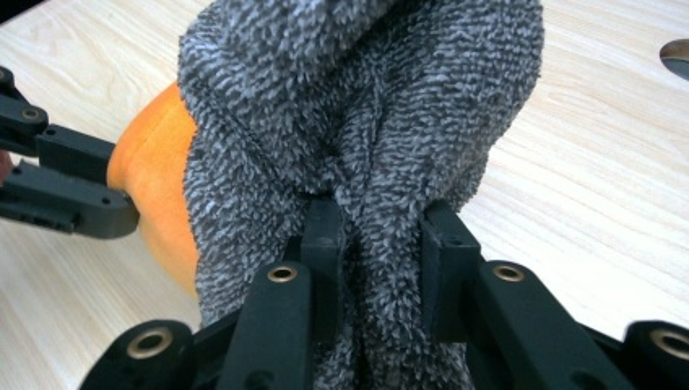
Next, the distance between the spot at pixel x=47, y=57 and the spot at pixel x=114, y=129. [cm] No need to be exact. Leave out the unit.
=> 13
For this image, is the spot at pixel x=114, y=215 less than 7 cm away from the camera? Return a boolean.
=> False
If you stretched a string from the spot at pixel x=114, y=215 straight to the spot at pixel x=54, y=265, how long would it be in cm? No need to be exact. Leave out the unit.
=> 13
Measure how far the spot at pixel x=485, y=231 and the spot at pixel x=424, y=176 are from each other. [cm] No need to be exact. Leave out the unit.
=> 14
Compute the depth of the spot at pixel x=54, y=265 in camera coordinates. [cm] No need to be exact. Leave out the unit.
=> 21
